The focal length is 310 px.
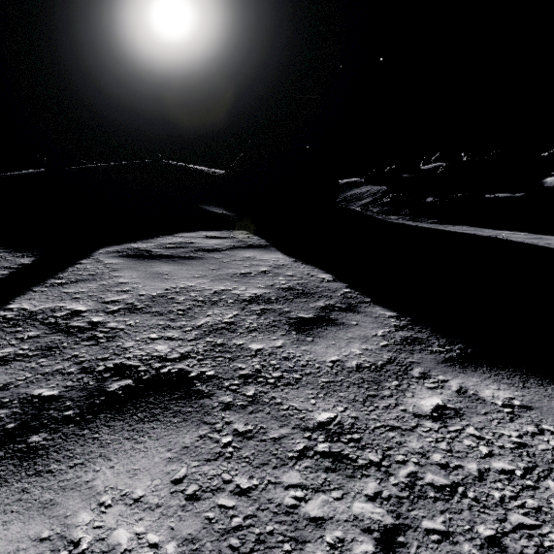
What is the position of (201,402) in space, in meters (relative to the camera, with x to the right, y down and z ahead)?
(-0.38, 0.63, 1.52)

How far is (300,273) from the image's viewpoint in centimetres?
386

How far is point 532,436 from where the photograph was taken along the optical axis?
1413 mm

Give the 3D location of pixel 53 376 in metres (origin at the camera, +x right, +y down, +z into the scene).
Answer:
(-1.23, 0.55, 1.63)

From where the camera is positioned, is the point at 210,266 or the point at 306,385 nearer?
the point at 306,385

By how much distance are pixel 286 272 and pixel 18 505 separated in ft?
10.4

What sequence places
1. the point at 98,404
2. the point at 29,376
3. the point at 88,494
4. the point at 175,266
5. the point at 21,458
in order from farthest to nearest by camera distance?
the point at 175,266
the point at 29,376
the point at 98,404
the point at 21,458
the point at 88,494

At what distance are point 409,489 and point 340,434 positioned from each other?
33cm

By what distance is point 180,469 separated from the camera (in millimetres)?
1153

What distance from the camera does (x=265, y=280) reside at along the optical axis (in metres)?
3.49

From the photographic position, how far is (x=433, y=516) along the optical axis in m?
1.04

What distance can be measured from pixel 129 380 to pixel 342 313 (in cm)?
174

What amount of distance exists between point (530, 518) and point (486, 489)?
0.42 feet

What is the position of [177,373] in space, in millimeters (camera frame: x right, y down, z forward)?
(-575, 553, 1738)

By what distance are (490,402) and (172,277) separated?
9.82 feet

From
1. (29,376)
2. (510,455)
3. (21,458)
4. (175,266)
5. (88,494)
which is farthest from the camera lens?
(175,266)

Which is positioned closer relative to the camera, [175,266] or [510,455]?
[510,455]

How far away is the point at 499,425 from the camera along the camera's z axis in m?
1.47

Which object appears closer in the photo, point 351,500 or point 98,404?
point 351,500

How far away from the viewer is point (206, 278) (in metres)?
3.45

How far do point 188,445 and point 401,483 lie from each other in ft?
2.75

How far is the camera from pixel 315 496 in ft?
3.55

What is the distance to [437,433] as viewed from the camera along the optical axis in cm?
140
